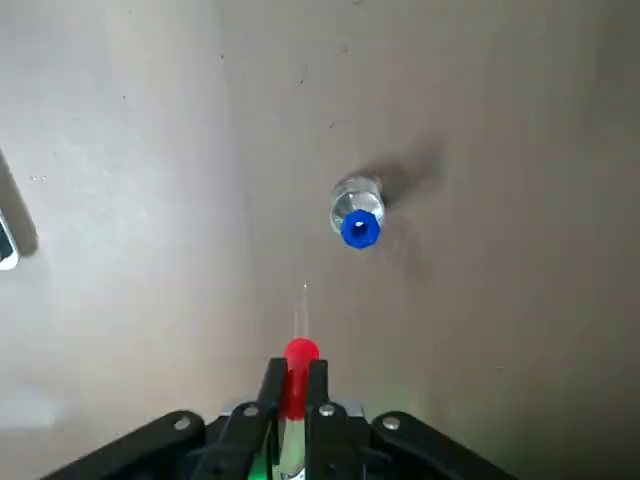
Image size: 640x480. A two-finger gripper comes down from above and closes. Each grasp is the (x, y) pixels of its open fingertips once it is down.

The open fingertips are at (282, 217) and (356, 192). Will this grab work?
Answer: No

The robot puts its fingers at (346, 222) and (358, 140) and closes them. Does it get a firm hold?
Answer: No

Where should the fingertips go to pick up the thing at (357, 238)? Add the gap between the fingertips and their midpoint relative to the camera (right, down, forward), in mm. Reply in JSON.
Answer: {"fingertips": [[321, 234], [393, 205]], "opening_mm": 76, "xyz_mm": [35, -21, 379]}

